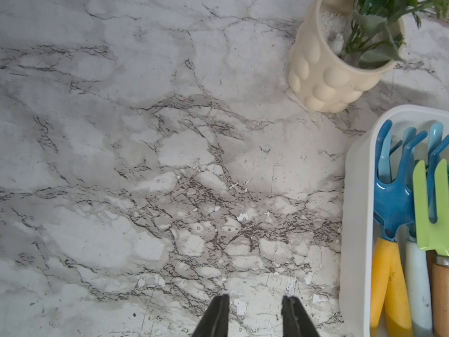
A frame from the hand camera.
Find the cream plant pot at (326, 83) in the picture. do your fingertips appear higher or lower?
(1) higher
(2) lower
2
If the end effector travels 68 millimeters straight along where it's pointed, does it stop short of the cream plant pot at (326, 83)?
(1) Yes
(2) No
1
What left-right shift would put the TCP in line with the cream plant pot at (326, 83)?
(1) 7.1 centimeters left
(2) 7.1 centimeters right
2
